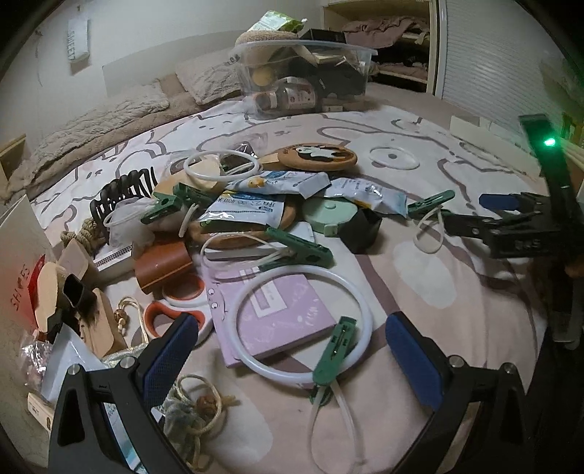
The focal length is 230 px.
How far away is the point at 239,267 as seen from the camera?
0.16 meters

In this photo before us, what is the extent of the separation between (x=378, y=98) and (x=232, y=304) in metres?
0.85

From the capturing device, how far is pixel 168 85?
70.4 centimetres

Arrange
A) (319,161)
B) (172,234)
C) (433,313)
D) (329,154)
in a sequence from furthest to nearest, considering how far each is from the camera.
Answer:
1. (329,154)
2. (319,161)
3. (172,234)
4. (433,313)

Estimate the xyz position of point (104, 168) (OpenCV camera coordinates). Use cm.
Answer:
(-45.2, -20.0, 38.2)

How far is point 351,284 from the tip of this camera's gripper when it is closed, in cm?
4.4

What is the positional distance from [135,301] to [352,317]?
157 millimetres

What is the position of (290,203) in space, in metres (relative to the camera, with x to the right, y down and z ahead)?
(0.001, -0.041, 0.193)

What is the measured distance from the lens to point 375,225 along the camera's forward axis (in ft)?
0.51

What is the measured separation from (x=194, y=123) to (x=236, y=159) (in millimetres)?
395

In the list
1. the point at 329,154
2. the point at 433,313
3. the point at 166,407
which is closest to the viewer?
the point at 166,407

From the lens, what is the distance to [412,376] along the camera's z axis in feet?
0.24

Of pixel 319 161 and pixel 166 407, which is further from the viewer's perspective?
pixel 319 161

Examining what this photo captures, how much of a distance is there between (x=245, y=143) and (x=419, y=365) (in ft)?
0.98

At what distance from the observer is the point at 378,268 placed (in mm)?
155

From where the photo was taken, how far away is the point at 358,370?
4.13 inches

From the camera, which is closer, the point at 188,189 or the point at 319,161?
the point at 188,189

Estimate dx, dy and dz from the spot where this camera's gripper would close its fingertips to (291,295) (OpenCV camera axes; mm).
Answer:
(1, -6, 9)

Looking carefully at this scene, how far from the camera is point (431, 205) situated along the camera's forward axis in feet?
0.57

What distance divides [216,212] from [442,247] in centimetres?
18.8

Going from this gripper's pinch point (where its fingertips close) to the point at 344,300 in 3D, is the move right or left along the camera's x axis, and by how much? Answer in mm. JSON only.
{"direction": "right", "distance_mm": 35}

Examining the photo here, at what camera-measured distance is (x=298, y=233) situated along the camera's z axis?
0.569 feet

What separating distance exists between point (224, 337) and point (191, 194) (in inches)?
5.05

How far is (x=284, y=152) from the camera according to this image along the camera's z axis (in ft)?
0.83

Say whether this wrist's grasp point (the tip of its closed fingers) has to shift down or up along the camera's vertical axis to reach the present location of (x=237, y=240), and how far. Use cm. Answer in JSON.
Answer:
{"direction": "up", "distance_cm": 4.2}

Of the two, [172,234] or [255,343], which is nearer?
[255,343]

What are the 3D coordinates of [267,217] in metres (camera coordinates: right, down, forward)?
(-0.016, -0.024, 0.162)
